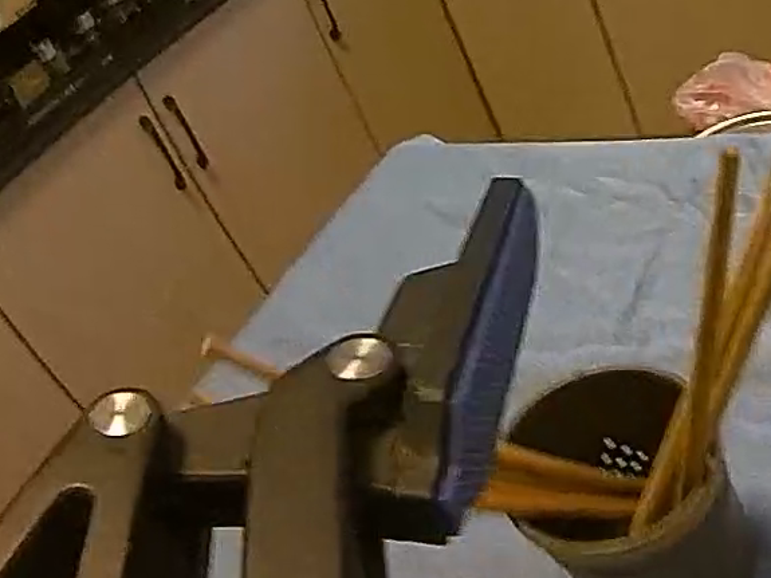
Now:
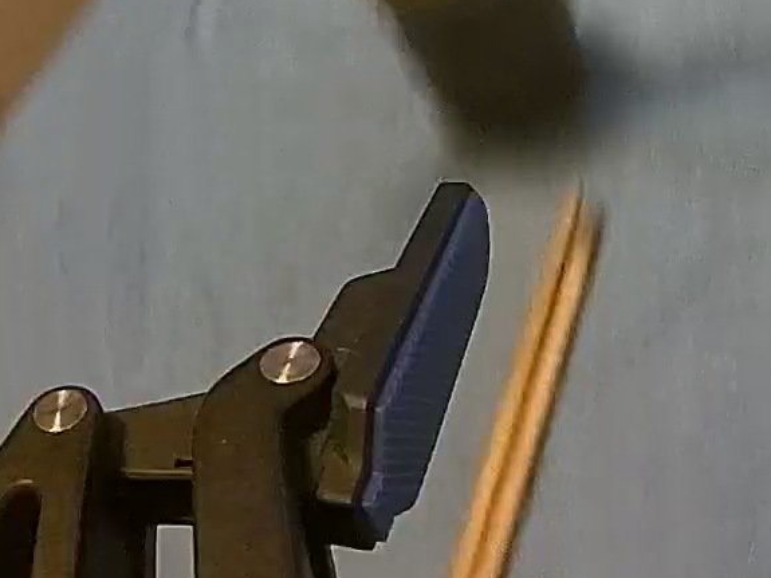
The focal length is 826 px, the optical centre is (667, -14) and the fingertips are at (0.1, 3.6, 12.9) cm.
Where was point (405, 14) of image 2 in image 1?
[571, 563]
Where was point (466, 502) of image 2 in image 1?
out of view
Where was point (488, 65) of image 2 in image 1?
out of view
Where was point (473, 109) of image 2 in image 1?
out of view
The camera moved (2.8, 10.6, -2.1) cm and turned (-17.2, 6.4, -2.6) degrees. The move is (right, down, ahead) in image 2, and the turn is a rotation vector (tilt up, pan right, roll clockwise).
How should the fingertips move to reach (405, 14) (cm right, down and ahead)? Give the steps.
Same point in image 1: (571, 563)
Lens distortion: too large to triangulate
Depth by eye ≈ 28.9 cm
Right of the camera ≈ -9.5 cm
Down from the camera ≈ 1.0 cm
Offset = (right, down, depth) − fingertips = (-9.5, 1.0, 28.9) − (0.1, 3.6, 12.9) = (-9.6, -2.6, 16.0) cm
Between the fingers? no
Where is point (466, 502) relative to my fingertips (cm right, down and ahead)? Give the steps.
Same point in image 1: out of view, so can't triangulate
Depth by eye ≈ 23.1 cm
Right of the camera ≈ -6.8 cm
Down from the camera ≈ 17.3 cm
Offset = (right, down, depth) − fingertips = (-6.8, 17.3, 23.1) − (0.1, 3.6, 12.9) = (-6.9, 13.7, 10.2) cm
Between the fingers? no
